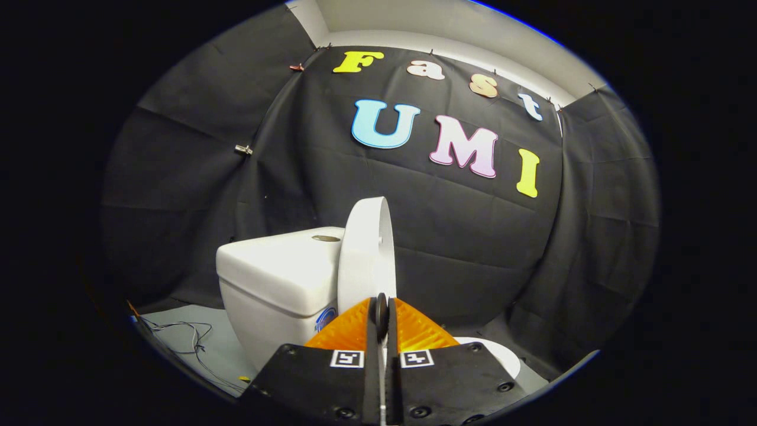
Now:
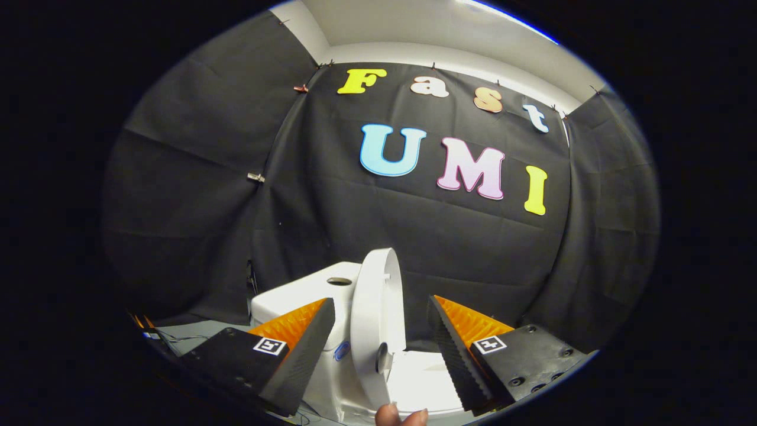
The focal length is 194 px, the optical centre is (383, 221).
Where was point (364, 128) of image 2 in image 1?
[358, 102]
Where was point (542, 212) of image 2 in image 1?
[534, 194]
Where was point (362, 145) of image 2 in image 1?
[354, 118]
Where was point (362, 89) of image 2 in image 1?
[358, 68]
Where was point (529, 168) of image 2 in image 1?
[521, 151]
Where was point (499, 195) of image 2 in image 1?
[491, 173]
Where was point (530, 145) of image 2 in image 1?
[524, 131]
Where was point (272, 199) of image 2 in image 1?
[258, 172]
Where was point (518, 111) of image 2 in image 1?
[513, 98]
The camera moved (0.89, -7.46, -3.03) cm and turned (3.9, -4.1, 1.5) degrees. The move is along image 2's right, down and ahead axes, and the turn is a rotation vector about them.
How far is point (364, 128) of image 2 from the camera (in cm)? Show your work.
Match in image 1: (358, 102)
Lens distortion: too large to triangulate
Depth: about 85.0 cm
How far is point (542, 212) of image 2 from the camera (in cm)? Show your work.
Match in image 1: (534, 194)
Lens distortion: too large to triangulate
Depth: about 80.0 cm
